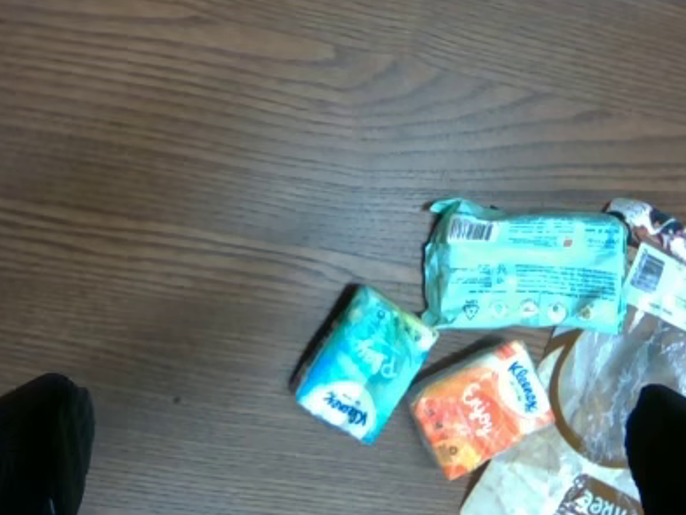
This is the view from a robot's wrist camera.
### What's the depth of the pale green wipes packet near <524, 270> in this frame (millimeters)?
331 mm

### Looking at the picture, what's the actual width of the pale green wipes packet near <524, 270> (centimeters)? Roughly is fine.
6 cm

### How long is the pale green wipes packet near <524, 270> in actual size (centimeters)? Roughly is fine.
12 cm

